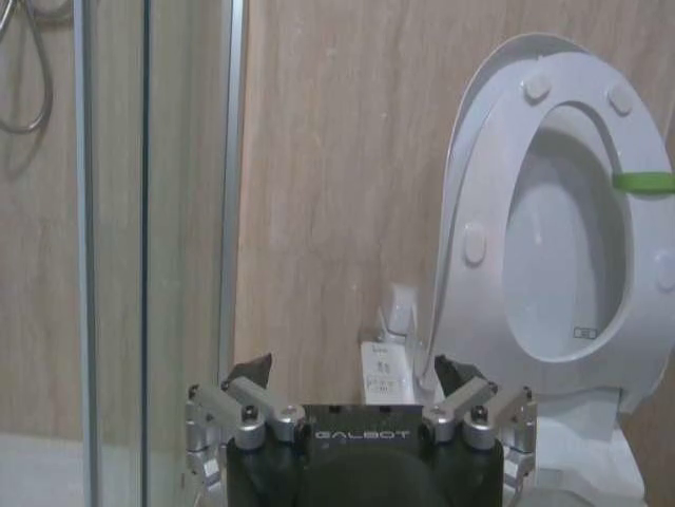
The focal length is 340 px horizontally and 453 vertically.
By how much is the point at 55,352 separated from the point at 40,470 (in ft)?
0.719

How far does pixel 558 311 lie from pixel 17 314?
4.019 ft

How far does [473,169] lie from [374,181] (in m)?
0.309

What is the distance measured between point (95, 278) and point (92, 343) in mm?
63

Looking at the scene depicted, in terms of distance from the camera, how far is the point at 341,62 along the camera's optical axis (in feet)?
2.390

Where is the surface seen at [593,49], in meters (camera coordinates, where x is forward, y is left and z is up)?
(0.772, -0.579, 0.346)

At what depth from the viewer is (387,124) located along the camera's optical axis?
746 millimetres

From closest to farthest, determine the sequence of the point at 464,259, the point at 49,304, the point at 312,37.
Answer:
the point at 464,259, the point at 312,37, the point at 49,304

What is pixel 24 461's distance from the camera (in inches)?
34.57

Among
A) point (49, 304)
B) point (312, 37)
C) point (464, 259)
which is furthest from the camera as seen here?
point (49, 304)

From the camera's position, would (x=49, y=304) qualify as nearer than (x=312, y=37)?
No

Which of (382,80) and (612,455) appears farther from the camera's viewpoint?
(382,80)

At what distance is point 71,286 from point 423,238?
2.926ft

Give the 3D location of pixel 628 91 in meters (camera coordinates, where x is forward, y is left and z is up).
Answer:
(0.512, -0.437, 0.182)

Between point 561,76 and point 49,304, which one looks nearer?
point 561,76

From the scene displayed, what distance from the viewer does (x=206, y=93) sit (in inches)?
27.08

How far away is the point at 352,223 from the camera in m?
0.783

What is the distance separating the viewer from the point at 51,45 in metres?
0.807

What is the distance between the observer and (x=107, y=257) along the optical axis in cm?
41.9

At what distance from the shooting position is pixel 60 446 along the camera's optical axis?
913 mm

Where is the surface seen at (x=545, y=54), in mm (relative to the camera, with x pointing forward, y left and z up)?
(563, -344, 246)

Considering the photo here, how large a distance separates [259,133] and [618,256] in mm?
669

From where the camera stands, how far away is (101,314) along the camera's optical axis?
423mm
